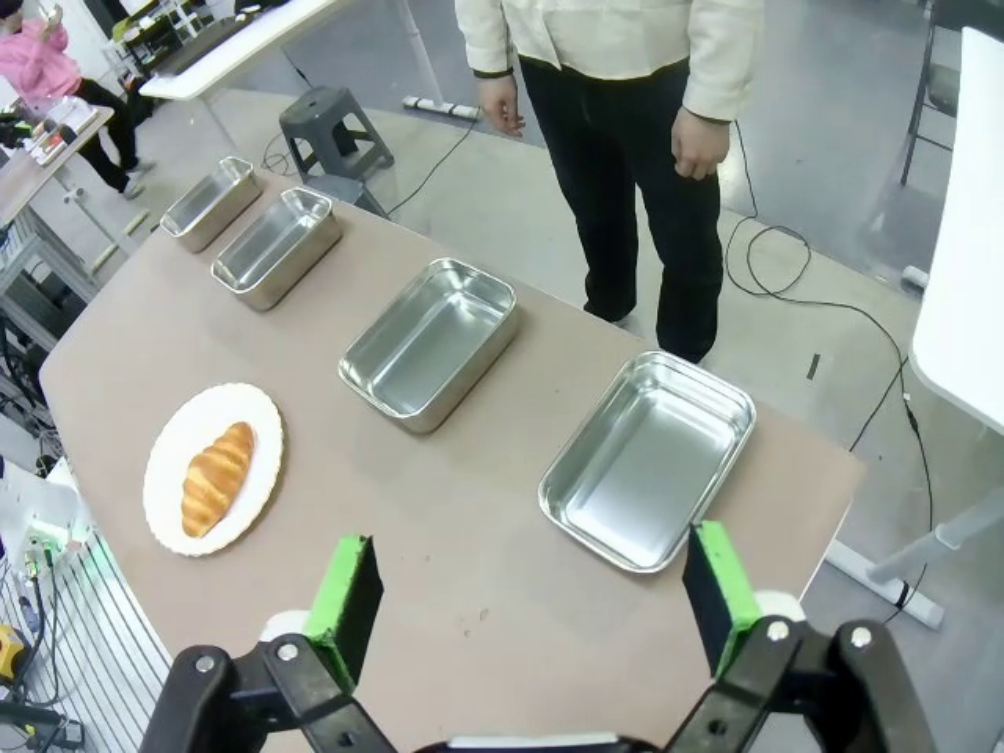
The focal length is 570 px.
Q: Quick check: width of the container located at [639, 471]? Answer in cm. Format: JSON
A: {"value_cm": 13.4}
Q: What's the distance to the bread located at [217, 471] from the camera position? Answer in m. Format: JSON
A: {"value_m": 0.569}
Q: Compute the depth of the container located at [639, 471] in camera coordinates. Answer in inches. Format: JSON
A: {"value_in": 20.0}
